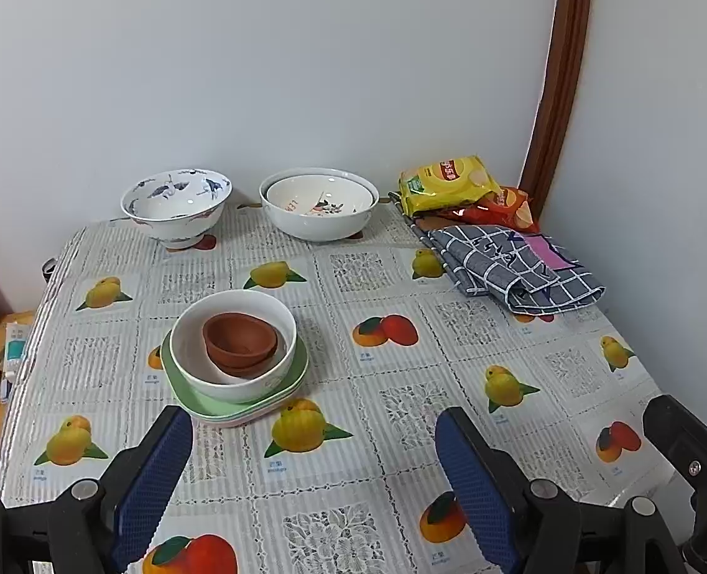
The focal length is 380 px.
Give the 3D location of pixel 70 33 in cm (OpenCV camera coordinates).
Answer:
(-43.4, -42.6, 38.4)

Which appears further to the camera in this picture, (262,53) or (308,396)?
(262,53)

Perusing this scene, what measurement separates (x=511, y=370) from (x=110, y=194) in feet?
2.327

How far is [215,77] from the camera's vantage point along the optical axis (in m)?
0.533

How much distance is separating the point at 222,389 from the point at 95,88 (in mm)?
548

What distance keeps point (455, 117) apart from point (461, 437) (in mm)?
743

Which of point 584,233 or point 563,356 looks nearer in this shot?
point 563,356

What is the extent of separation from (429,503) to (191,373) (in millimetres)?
251

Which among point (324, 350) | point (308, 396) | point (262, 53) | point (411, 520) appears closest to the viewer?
point (411, 520)

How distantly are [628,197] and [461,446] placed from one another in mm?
749

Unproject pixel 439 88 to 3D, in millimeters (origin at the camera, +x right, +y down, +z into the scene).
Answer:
(173, -385, 660)

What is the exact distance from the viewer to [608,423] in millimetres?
391

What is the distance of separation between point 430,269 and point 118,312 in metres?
0.456

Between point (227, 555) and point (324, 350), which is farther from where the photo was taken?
point (324, 350)

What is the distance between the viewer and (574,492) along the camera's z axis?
31.7cm

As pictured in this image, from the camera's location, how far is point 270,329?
0.371m

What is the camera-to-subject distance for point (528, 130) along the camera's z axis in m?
0.770

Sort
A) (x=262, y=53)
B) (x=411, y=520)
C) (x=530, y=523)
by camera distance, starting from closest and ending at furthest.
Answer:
(x=530, y=523), (x=411, y=520), (x=262, y=53)

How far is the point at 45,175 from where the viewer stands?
507 millimetres

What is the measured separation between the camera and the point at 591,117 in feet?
2.113

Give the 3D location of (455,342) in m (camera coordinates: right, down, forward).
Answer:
(0.131, 0.069, 0.473)

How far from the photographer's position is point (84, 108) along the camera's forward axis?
47.5 centimetres

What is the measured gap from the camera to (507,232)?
0.619 m
